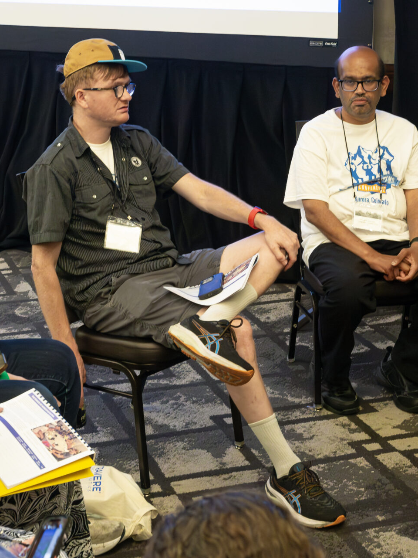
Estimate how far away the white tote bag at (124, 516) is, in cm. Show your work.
Edge pixels: (95, 465), (110, 549)
True size across the view ~ 22.9 cm
Size in the image = sqrt((110 - 95)**2 + (549 - 465)**2) = 85 px
Focal length ~ 750 px
Depth = focal length * true size / size in the image = 750 * 22.9 / 85 = 202.1 cm
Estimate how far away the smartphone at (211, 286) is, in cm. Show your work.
Edge pixels: (223, 273), (199, 299)
True size across the view ~ 10.6 cm
Size in the image = sqrt((223 - 199)**2 + (299 - 273)**2) = 35 px
Depth = focal length * true size / size in the image = 750 * 10.6 / 35 = 227.1 cm
